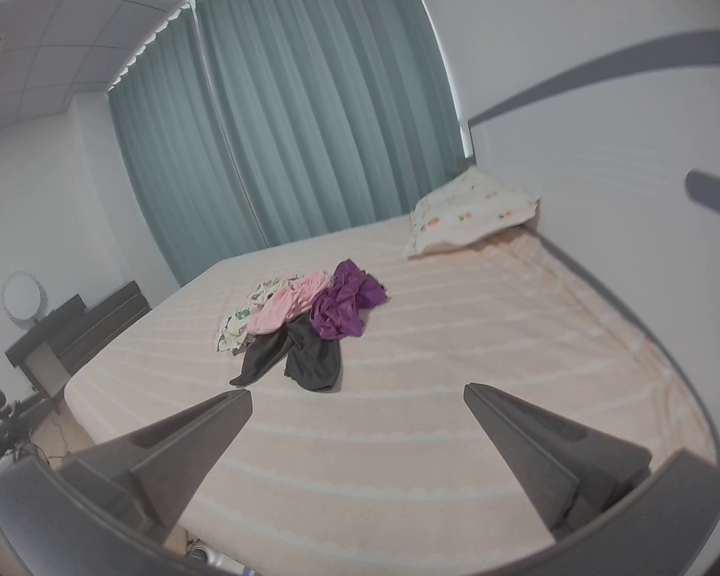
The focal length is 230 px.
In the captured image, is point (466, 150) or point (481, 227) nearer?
point (481, 227)

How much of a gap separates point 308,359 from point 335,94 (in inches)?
65.69

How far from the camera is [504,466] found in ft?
0.699

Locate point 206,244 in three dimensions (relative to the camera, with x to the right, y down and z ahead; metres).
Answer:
(-1.593, -0.439, 2.130)

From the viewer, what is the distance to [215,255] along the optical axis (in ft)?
7.174

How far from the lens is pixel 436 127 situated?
4.316 feet

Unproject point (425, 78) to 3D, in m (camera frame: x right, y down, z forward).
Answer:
(0.436, -1.340, 1.152)

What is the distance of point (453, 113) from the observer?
1.241m

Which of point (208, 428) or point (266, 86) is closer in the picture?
point (208, 428)

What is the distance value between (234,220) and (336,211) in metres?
0.994

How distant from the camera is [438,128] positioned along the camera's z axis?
131.7 cm

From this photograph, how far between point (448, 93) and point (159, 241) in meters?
3.289

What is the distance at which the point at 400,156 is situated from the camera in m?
1.458

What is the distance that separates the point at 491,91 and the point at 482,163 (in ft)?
1.180

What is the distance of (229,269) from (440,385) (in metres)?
1.470

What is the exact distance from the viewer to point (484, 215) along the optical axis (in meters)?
0.670

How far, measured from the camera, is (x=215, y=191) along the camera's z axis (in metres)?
1.790

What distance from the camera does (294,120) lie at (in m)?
1.407

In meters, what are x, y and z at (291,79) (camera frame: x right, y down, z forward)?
(-0.473, -1.464, 1.248)

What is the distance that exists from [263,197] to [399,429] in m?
1.939

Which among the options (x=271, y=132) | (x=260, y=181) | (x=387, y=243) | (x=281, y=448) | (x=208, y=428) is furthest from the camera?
(x=260, y=181)

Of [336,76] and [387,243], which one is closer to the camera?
[387,243]

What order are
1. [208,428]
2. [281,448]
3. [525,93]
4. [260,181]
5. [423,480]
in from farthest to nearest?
[260,181] → [525,93] → [281,448] → [423,480] → [208,428]
